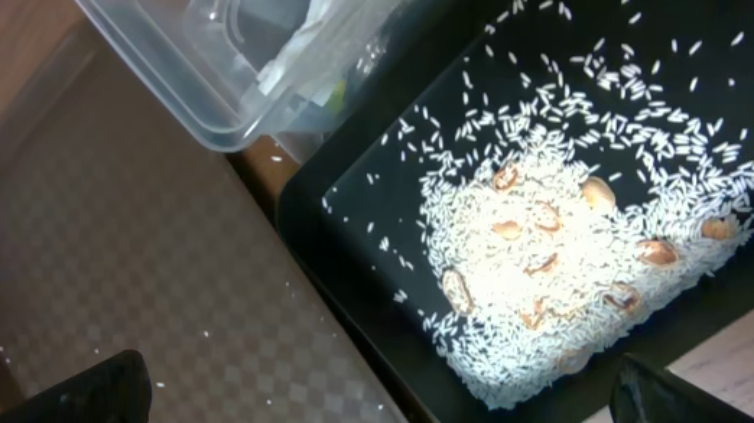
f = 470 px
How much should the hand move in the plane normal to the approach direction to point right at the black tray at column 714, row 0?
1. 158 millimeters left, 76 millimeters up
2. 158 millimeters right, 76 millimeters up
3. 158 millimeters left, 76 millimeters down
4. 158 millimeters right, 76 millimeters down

2

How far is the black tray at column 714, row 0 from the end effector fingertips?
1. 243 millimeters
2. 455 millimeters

1

